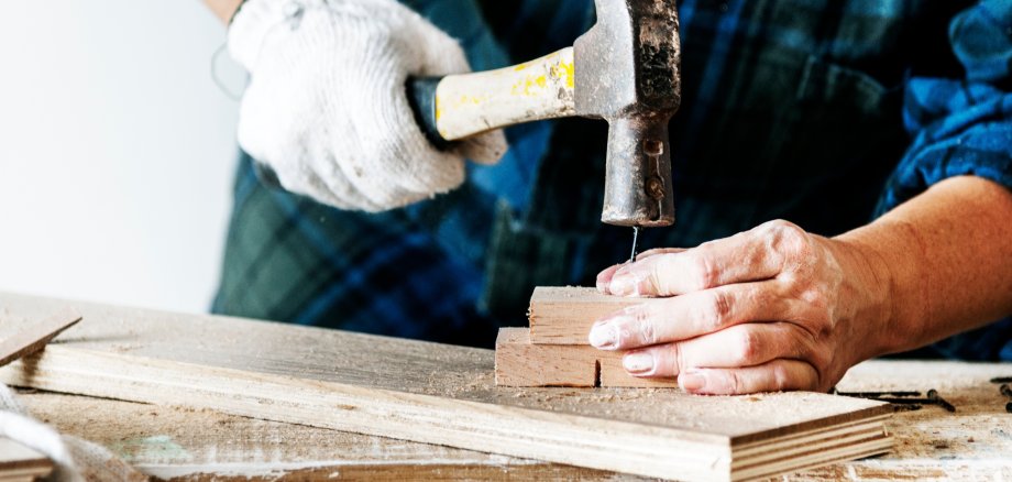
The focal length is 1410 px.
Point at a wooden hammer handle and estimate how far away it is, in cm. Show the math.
Pixel: (496, 98)
Opposite edges: (417, 113), (573, 80)
Size in the image = √((573 − 417)² + (113 − 80)²) = 159 px
True size ≈ 9.5 cm
Depth = focal length × true size ÷ size in the image = 1410 × 9.5 ÷ 159 = 84.2 cm
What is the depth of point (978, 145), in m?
0.922
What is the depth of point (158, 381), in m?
0.774
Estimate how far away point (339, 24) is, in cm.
92.5
